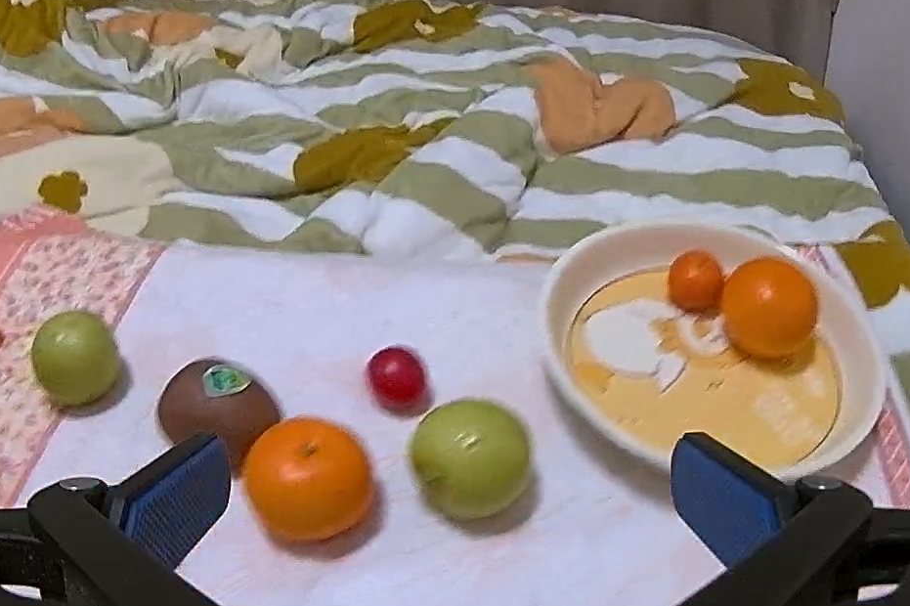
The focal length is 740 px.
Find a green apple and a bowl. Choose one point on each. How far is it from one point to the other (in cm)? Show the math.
Green apple: at (469, 458), depth ≈ 30.1 cm
Bowl: at (865, 351), depth ≈ 36.3 cm
Difference across the image ≈ 22.8 cm
Depth difference = 36.3 - 30.1 = 6.2 cm
Distance = √(difference across the image² + depth difference²) = √(22.8² + 6.2²) = 23.6 cm
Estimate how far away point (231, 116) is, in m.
0.981
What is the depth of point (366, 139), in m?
0.883
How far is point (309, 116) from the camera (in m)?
0.961
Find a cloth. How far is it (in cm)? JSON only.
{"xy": [337, 292], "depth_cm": 44.2}
